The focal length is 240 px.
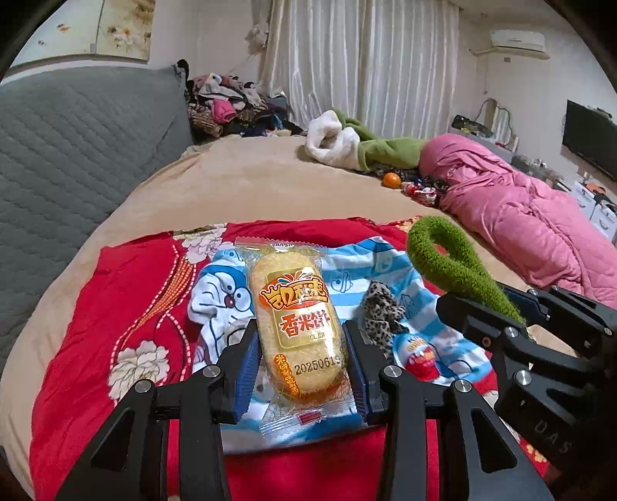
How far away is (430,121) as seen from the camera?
2.201 meters

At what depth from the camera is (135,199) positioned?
0.626 meters

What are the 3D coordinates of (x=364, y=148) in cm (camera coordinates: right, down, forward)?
(22.7, -43.5, 80.6)

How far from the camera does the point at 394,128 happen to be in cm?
224.2

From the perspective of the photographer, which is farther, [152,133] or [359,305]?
[152,133]

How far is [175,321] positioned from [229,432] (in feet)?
0.582

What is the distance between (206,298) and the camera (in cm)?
27.7

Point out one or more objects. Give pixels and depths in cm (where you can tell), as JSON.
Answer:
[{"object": "grey quilted headboard", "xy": [76, 154]}, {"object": "red flowered blanket", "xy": [127, 308], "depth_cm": 28.7}, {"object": "beige bed", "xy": [250, 185], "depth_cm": 69.2}, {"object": "red-and-white egg toy", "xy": [422, 357], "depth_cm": 23.2}, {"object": "blue-and-white striped cartoon cloth", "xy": [215, 303], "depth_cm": 27.8}, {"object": "pink quilt", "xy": [520, 212]}]

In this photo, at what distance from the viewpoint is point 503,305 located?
0.296 feet

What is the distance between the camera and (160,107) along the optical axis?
0.865 meters

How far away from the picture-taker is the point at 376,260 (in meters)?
0.364

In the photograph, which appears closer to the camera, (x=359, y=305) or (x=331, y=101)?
(x=359, y=305)

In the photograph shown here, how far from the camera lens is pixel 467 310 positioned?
99 mm

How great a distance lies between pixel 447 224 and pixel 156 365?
330mm

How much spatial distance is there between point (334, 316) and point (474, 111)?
11.735ft

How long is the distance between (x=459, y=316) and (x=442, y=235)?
0.173ft

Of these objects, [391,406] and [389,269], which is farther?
[389,269]

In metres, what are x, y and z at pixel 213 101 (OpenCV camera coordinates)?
(-0.637, -1.133, 1.287)
